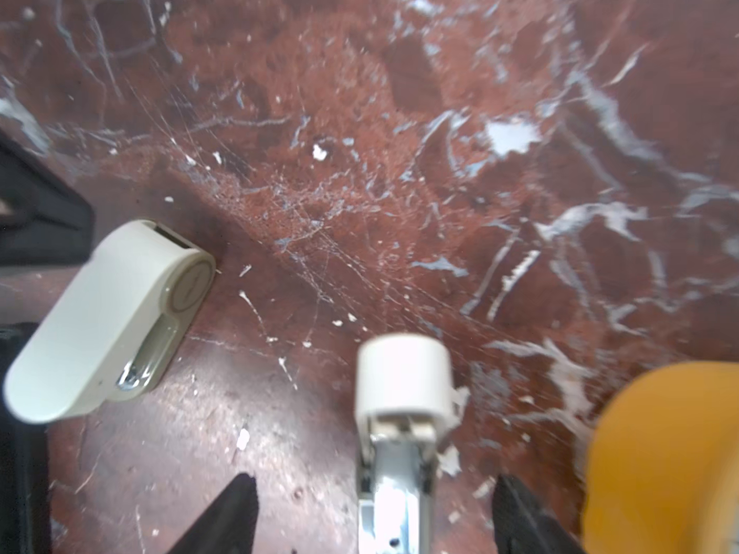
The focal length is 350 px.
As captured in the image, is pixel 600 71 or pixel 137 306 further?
pixel 600 71

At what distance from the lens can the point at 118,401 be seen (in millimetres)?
142

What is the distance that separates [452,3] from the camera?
0.491 feet

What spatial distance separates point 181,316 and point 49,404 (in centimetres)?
4.4

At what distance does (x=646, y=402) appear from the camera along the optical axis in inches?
4.45

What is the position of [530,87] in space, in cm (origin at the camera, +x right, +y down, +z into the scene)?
(6.6, -7.2, 14.6)

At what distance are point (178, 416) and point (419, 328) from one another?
10.3 centimetres

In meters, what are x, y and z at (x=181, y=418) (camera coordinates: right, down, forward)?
(-0.076, 0.054, 0.143)

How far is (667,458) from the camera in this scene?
9.1cm

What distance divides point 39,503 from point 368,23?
0.739ft

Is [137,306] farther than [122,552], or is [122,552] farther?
[122,552]

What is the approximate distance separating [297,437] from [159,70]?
0.506 feet

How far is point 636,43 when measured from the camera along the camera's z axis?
14.6 cm

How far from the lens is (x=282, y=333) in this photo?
0.473ft

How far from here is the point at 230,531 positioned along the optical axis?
74 millimetres

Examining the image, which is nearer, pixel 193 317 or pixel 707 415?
pixel 707 415

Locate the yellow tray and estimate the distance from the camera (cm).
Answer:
(671, 434), 9.4 cm

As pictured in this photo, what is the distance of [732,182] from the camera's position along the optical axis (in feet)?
0.464
